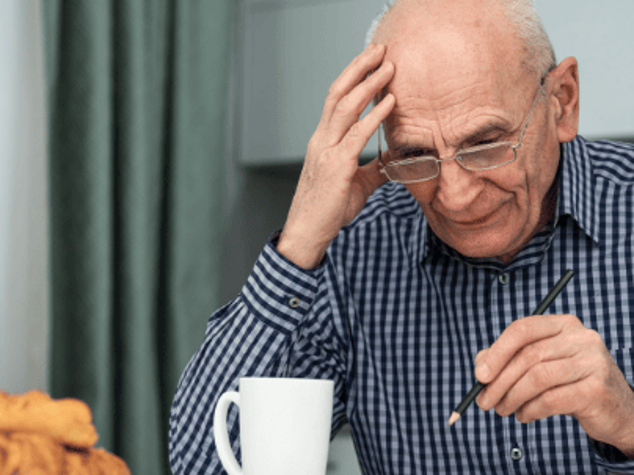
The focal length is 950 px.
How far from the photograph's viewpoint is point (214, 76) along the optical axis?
245 cm

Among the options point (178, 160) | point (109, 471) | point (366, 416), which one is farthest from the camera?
point (178, 160)

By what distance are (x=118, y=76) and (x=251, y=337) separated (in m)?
1.18

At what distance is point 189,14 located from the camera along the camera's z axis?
240 centimetres

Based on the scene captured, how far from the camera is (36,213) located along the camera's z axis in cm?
194

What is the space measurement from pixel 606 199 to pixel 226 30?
4.69 ft

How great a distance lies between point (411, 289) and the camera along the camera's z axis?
1370 millimetres

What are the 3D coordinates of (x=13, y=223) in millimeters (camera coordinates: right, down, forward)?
(-602, -28, 1868)

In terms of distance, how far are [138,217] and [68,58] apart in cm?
38

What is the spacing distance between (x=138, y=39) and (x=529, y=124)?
122cm

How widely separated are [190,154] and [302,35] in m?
0.54

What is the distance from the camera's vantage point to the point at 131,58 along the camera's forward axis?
214 cm

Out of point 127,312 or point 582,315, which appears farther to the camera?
point 127,312

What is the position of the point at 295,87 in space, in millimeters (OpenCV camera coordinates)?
(-60, -426, 2657)

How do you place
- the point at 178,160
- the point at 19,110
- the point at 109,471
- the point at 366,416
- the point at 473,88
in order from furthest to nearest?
the point at 178,160 → the point at 19,110 → the point at 366,416 → the point at 473,88 → the point at 109,471

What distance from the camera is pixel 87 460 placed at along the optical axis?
0.68 m

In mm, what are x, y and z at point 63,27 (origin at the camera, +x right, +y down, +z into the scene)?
(-544, -451, 2011)

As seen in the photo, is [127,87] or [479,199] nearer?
[479,199]

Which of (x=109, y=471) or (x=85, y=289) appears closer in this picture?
(x=109, y=471)

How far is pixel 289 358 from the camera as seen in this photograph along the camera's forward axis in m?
1.28

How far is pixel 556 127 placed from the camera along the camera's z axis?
126cm

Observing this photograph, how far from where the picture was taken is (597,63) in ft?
7.51

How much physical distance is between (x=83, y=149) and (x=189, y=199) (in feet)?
1.29
